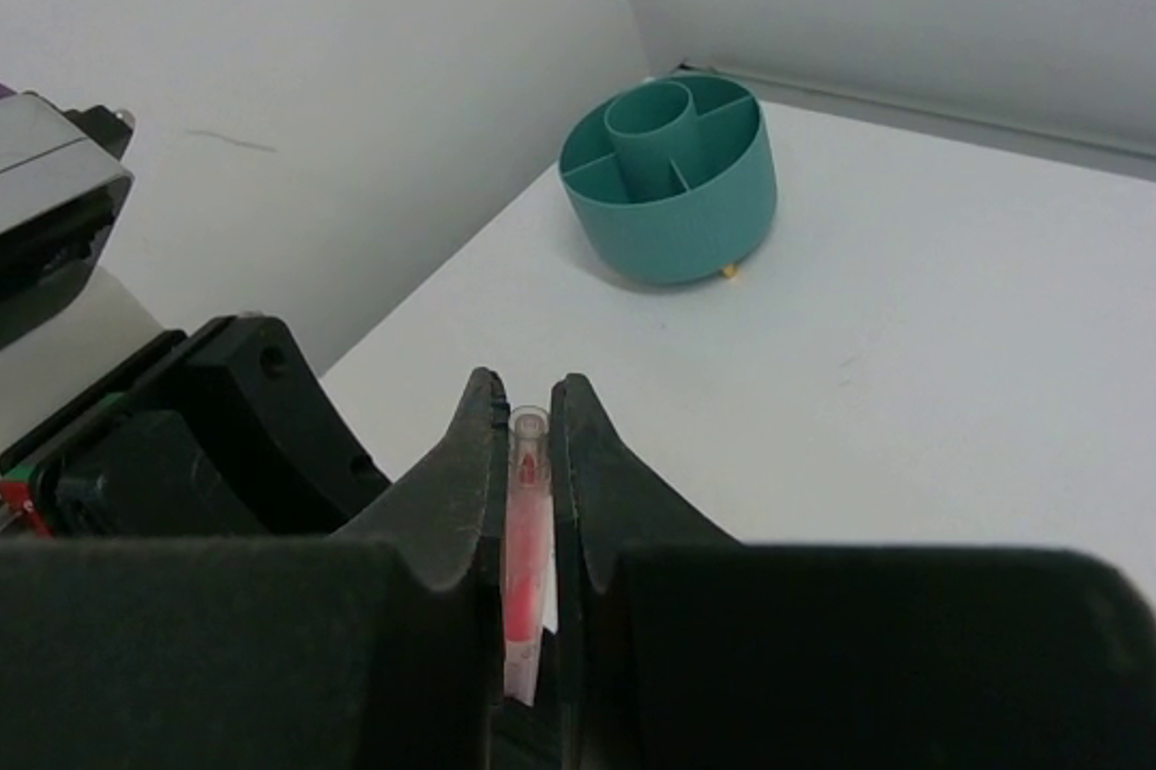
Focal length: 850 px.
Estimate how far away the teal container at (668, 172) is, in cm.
56.7
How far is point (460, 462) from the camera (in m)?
0.101
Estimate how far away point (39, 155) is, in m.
0.139
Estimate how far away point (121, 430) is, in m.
0.158
